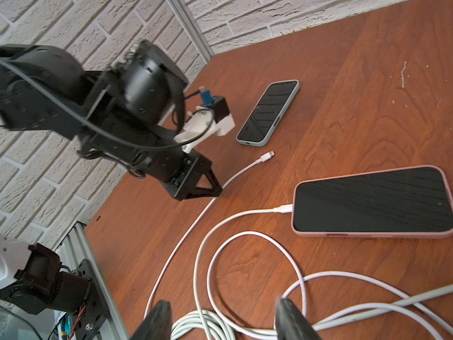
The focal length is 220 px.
Q: lateral offset of the pink case at (375, 203) from the end effector's fingertips. I need it in centimeters. Roughly is fine. Format: JSON Positive means right. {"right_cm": 16}
Moving forward 7 centimeters along where it's aimed, does the hand stay short of the pink case at (375, 203)? Format: JSON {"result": true}
